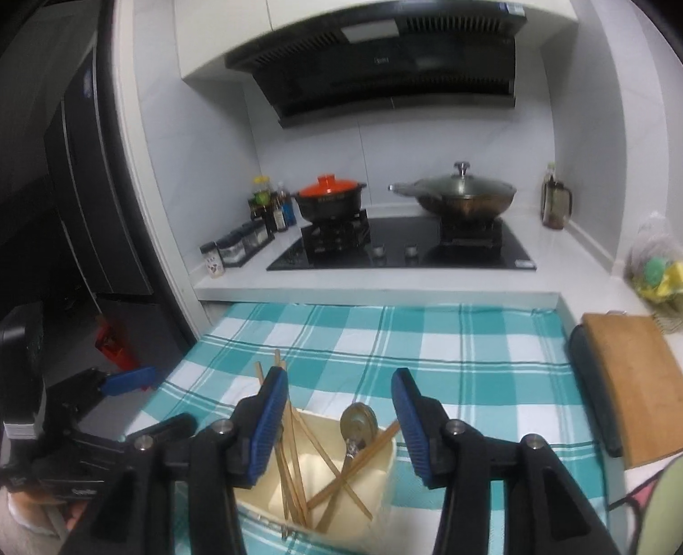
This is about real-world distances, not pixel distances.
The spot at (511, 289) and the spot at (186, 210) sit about 94.2 centimetres from each other.
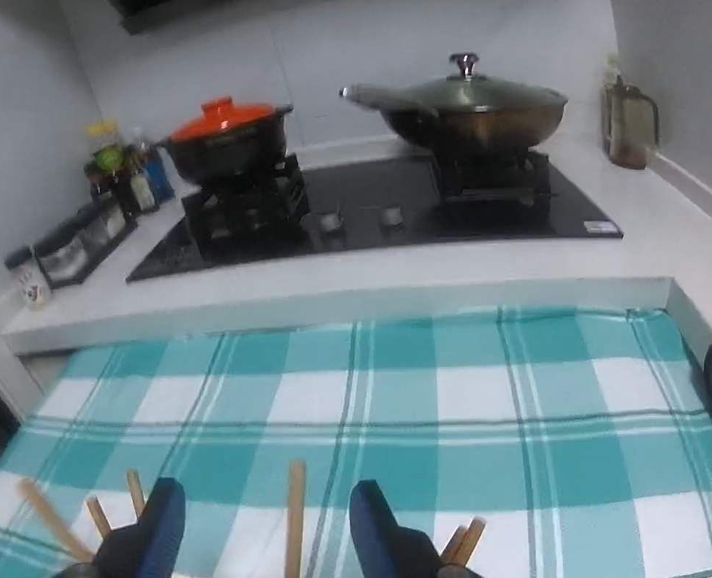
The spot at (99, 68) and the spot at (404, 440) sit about 109.4 centimetres from each other.
